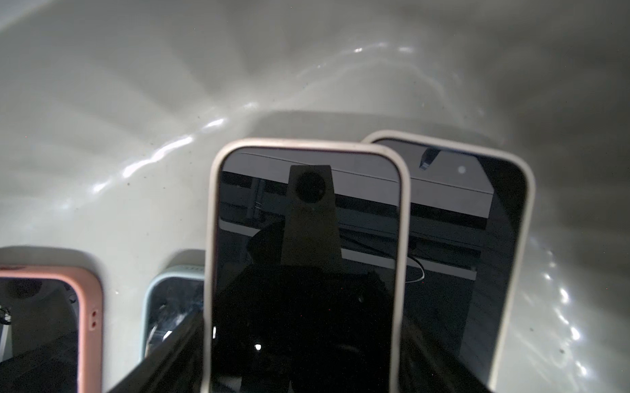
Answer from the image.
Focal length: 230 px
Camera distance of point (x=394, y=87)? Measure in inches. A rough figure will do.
The estimated depth of point (x=394, y=87) from the camera is 4in.
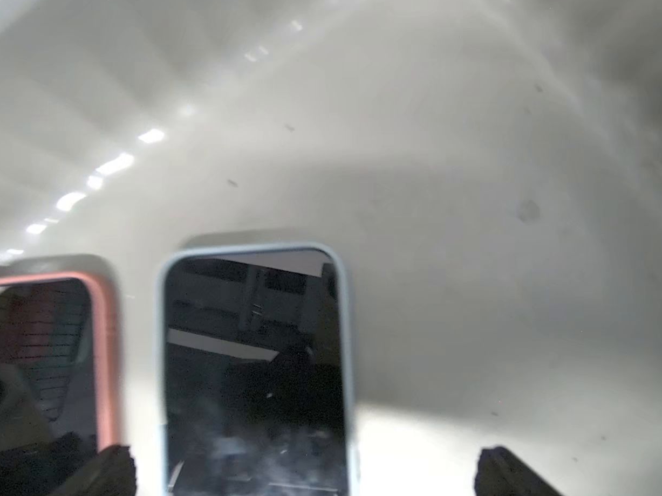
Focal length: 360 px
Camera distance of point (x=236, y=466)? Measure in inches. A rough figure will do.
The estimated depth of point (x=236, y=466) from the camera is 5in.
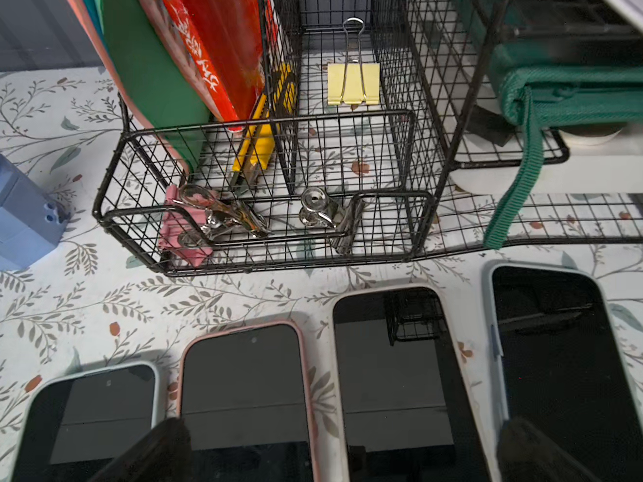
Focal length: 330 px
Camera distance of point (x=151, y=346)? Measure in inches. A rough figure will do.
The estimated depth of point (x=151, y=346) from the camera is 9in.
